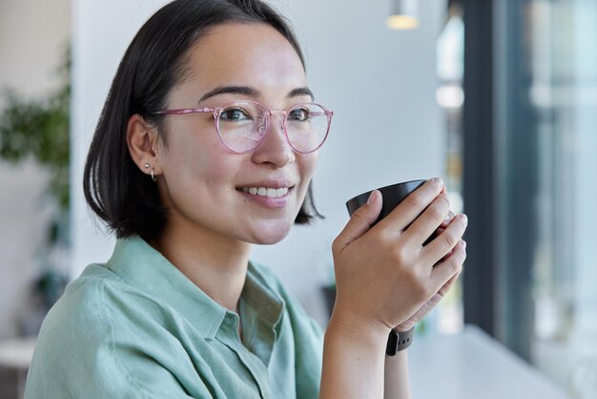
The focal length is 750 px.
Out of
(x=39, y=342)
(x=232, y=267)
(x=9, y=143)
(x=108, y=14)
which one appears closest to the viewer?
(x=39, y=342)

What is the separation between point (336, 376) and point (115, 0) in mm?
1389

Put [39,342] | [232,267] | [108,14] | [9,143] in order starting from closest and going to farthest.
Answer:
[39,342] → [232,267] → [108,14] → [9,143]

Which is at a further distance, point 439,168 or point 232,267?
point 439,168

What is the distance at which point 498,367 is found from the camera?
6.74 ft

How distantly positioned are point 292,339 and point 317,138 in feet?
0.96

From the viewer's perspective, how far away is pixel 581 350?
2.20 m

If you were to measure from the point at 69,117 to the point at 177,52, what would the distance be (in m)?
3.39

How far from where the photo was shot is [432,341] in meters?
2.39

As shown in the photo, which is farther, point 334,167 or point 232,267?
point 334,167

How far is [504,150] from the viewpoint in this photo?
292cm

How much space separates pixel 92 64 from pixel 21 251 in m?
2.84

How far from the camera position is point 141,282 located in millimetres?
854

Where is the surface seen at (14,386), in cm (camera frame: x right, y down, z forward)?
(-143, 94, 380)

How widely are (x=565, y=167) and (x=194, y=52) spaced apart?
1.70m

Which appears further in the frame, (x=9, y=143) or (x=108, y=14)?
(x=9, y=143)

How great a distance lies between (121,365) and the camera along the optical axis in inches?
28.3

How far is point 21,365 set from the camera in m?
3.43

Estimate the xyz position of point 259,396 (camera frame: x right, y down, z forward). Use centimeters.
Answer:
(-4, 23, 87)

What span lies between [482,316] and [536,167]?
74 cm

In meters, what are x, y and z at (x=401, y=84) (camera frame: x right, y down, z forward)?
(0.32, -0.36, 2.33)

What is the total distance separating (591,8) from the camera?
2.07 meters

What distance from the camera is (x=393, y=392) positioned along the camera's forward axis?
3.28 feet
